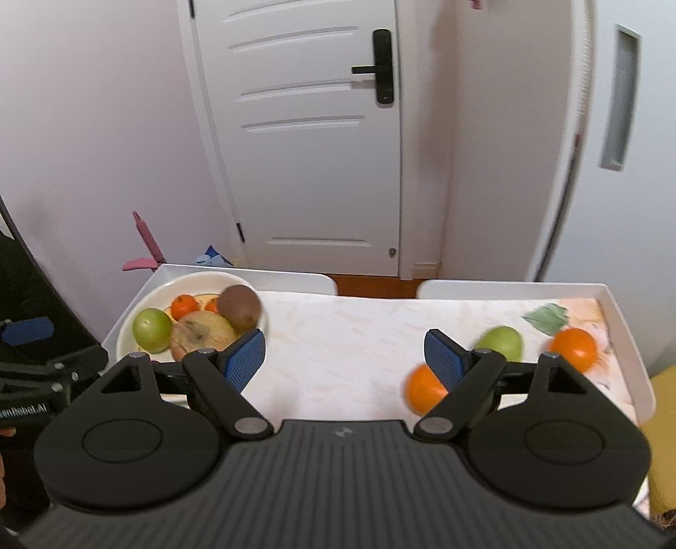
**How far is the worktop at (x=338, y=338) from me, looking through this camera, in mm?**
The camera is 362 mm from the worktop at (x=338, y=338).

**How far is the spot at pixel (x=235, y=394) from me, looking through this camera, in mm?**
The camera is 68 mm from the spot at pixel (x=235, y=394).

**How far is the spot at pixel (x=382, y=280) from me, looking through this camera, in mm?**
The camera is 1560 mm from the spot at pixel (x=382, y=280).

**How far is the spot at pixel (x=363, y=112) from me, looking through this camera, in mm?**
The camera is 1075 mm from the spot at pixel (x=363, y=112).

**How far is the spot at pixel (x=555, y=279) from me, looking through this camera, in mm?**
The camera is 431 mm from the spot at pixel (x=555, y=279).

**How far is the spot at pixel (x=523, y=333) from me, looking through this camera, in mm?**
The camera is 336 mm from the spot at pixel (x=523, y=333).

